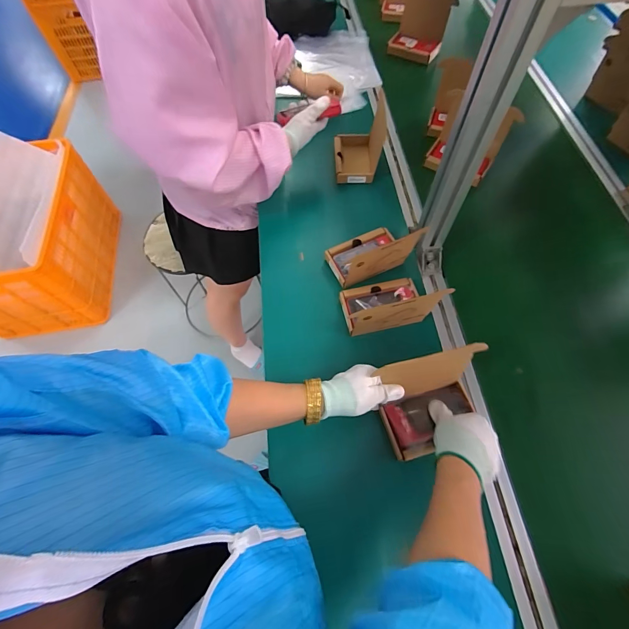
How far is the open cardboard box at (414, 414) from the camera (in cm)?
48.8
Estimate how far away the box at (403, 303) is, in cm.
56.2
